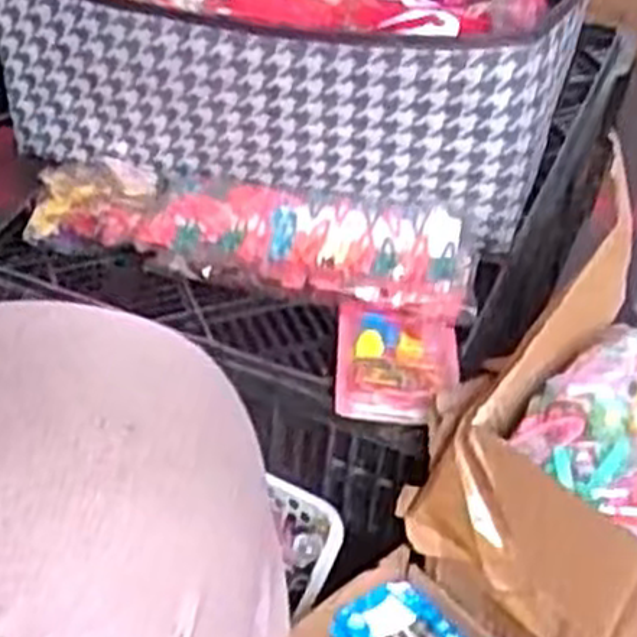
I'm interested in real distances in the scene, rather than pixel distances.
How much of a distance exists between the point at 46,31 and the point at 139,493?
56.2 cm

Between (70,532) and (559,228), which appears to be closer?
(70,532)

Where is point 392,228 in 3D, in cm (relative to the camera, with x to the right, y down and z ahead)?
(5.0, -6.2, 76.3)

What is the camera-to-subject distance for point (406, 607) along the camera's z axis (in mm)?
692

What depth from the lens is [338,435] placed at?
72.9 centimetres

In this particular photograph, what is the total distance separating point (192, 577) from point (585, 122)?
0.859m

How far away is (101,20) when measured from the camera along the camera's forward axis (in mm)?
740

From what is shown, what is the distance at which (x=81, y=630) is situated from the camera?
0.301 metres

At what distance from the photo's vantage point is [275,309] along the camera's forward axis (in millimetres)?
781

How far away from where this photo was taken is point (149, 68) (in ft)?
2.498

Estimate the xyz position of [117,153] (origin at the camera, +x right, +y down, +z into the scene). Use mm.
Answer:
(-159, -130, 851)

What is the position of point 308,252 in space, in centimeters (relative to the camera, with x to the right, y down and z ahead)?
(-0.7, -4.5, 74.5)

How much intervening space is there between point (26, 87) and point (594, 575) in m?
0.544

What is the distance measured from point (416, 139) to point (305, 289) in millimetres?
126

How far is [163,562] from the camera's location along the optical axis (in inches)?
11.87

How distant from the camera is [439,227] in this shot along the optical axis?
0.749 metres

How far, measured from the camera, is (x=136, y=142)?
832mm

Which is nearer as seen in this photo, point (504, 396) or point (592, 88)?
point (504, 396)

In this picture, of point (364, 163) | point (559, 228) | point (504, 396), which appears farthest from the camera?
point (559, 228)

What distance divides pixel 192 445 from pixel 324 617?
38.3cm

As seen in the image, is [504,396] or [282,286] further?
[282,286]

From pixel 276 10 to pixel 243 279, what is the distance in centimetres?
18.4

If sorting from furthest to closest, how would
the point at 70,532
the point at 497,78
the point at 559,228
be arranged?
the point at 559,228
the point at 497,78
the point at 70,532
